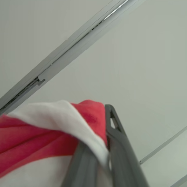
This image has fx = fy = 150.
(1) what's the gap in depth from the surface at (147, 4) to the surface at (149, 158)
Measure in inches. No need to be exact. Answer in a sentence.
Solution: That's about 22 inches.
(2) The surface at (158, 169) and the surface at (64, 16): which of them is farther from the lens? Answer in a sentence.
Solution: I'd go with the surface at (158, 169).
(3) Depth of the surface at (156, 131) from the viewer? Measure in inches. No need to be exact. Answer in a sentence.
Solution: It's roughly 38 inches from the lens.
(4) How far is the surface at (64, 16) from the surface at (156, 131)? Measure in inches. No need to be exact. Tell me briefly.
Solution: roughly 33 inches
